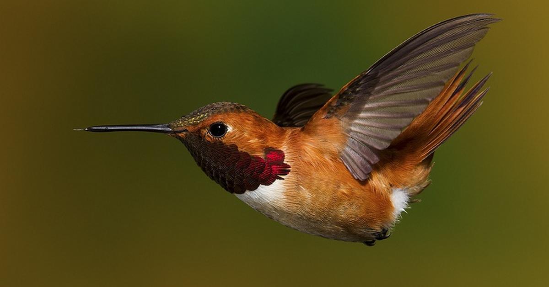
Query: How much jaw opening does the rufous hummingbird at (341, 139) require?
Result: 3.0 centimeters
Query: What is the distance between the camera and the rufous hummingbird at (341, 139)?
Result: 22.1 centimeters
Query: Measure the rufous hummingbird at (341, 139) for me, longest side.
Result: 7.4 centimeters
